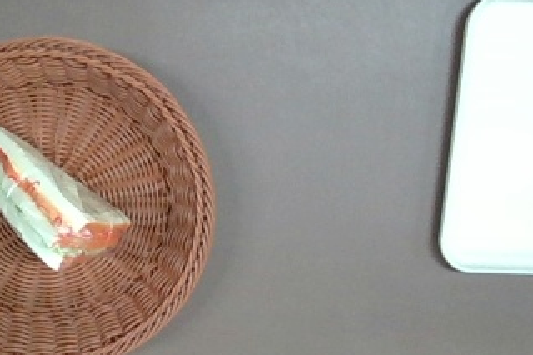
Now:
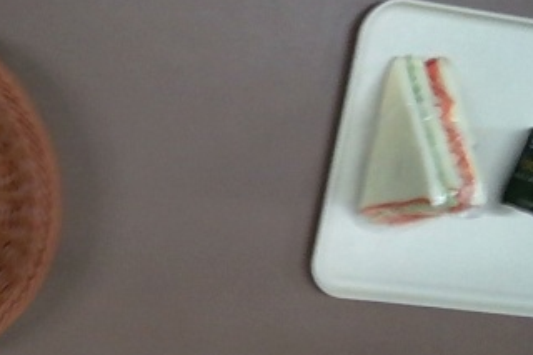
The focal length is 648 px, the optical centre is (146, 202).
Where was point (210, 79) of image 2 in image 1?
[334, 80]
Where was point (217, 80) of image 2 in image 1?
[340, 81]
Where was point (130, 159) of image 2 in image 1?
[267, 158]
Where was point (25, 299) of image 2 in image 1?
[189, 290]
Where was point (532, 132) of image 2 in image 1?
out of view
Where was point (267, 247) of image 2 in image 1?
[397, 230]
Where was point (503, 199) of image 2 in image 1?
out of view
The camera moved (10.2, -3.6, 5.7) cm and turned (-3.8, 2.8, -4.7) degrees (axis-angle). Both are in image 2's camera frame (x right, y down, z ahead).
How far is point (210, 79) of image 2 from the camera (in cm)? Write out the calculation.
In image 1: (334, 80)
Lens distortion: small
Corrected for the turn = (334, 80) rotated by (3.8, -2.8, 4.7) degrees = (314, 52)
Disparity in x = 314 − 210 = 104 px
Pixels from centre = 314 − 146 = 168 px
Depth = (focal length × move right − pixels from centre × move ahead) ÷ disparity = (648 × 10.2 − 168 × 5.7) ÷ 104 = (6609.6 − 957.6) ÷ 104 = 5652 ÷ 104 = 54.3 cm
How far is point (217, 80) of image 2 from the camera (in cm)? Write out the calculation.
In image 1: (340, 81)
Lens distortion: small
Corrected for the turn = (340, 81) rotated by (3.8, -2.8, 4.7) degrees = (319, 53)
Disparity in x = 319 − 217 = 102 px
Pixels from centre = 319 − 146 = 173 px
Depth = (focal length × move right − pixels from centre × move ahead) ÷ disparity = (648 × 10.2 − 173 × 5.7) ÷ 102 = (6609.6 − 986.1) ÷ 102 = 5623.5 ÷ 102 = 55.1 cm
